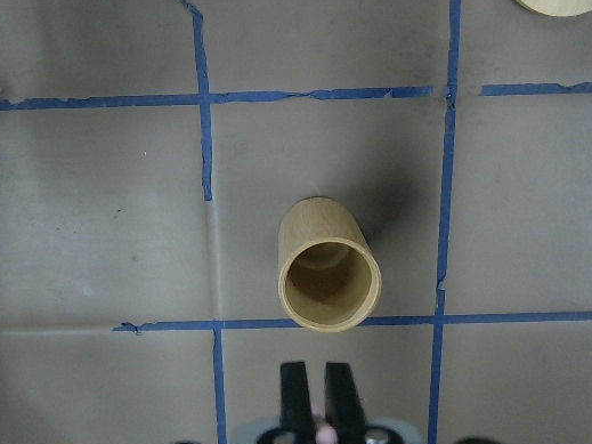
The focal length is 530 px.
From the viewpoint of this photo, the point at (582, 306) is 0.569 metres away.
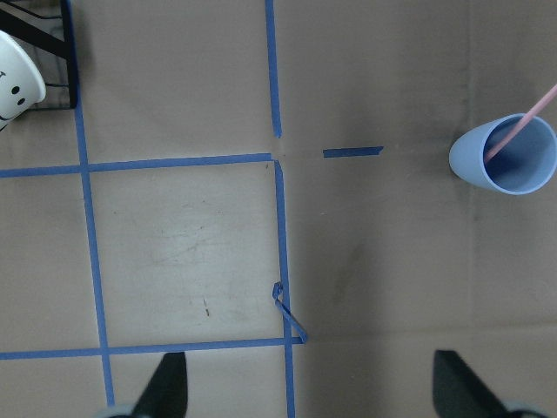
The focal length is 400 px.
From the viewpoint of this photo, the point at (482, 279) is 0.515 metres away.
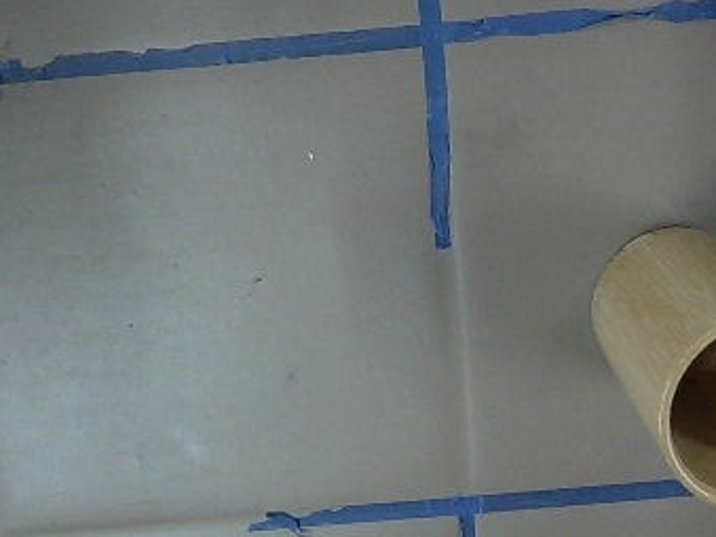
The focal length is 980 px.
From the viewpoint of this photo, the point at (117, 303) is 0.486 metres away.
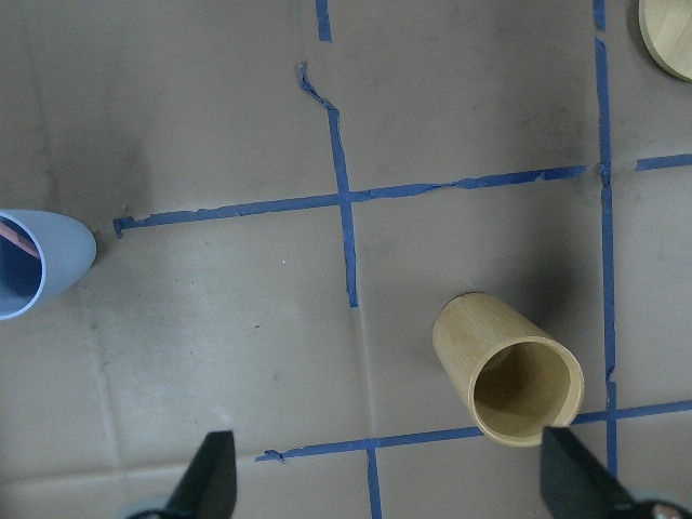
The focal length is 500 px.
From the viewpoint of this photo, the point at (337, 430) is 0.483 metres away.
